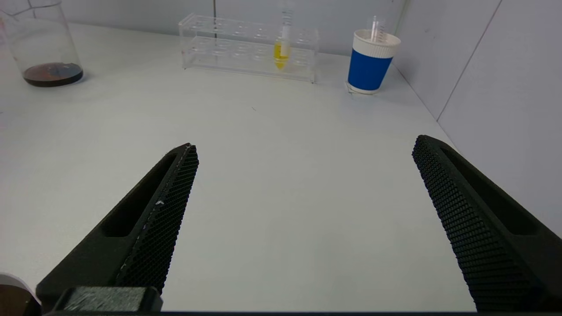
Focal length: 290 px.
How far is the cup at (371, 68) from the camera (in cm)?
48.3
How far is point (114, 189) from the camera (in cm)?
27.4
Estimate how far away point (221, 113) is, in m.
0.401
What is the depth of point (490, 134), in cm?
34.5
